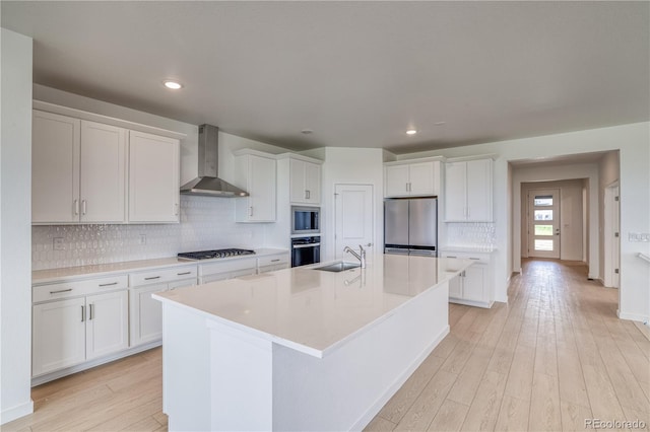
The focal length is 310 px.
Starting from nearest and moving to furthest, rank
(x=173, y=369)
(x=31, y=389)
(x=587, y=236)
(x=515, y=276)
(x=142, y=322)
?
1. (x=173, y=369)
2. (x=31, y=389)
3. (x=142, y=322)
4. (x=515, y=276)
5. (x=587, y=236)

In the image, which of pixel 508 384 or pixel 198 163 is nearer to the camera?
pixel 508 384

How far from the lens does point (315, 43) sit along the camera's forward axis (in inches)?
82.8

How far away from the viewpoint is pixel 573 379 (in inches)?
98.4

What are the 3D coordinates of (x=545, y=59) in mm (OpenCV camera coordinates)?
(1634, -1161, 2297)

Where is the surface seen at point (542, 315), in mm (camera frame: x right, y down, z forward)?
(2877, 1321, 4102)

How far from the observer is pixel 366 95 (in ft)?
9.90

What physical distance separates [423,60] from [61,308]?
344cm

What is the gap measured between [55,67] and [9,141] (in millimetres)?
811

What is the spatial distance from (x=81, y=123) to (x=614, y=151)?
627 cm

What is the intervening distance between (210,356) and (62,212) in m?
2.18

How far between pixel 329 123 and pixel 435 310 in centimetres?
249

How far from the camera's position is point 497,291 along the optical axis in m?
4.83

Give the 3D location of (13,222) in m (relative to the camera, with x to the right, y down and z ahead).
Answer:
(-2.04, 0.04, 2.04)

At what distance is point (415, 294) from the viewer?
6.01 ft

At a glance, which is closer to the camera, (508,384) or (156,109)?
(508,384)

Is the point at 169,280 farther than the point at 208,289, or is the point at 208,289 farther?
the point at 169,280

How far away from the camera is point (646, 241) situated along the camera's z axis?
152 inches

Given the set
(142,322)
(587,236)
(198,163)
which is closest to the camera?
(142,322)

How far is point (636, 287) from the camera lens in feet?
12.8

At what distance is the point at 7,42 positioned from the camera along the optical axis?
201 cm

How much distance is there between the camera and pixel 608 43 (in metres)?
2.09

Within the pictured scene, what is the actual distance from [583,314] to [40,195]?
6.16 metres
